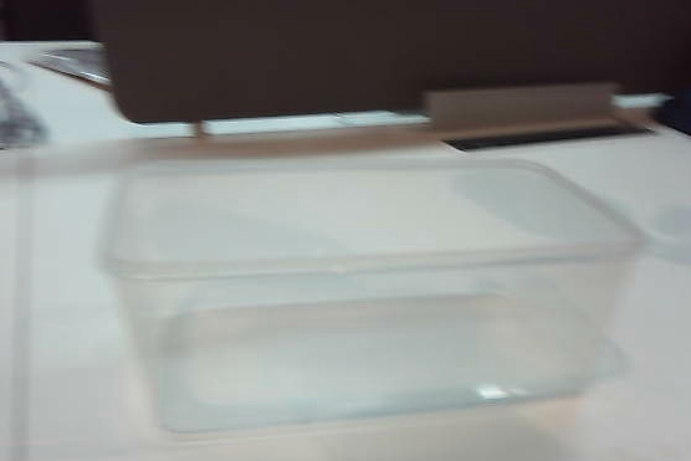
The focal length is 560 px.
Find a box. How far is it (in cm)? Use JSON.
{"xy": [362, 292], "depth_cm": 43.6}
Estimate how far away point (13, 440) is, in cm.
29.2
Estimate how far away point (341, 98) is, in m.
0.755
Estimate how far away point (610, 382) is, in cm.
36.5
